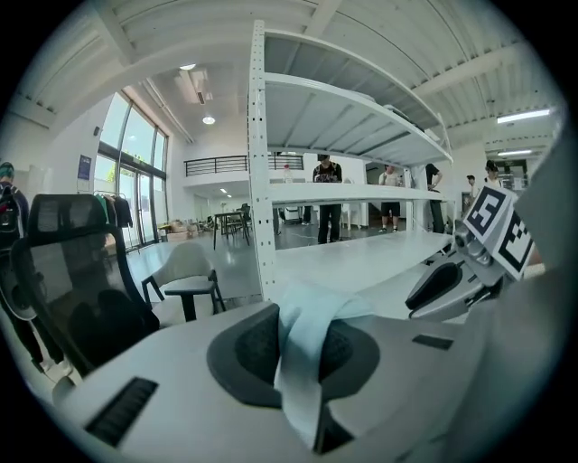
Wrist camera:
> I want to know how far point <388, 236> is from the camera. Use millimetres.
Around 1215 mm
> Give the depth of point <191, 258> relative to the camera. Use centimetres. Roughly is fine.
Around 90 cm
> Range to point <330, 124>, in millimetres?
Around 649 mm
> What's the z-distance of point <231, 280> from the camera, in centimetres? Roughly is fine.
Around 135 cm
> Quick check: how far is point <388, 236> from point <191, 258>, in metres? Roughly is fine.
Around 1.81 m
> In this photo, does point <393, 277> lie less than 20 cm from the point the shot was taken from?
No
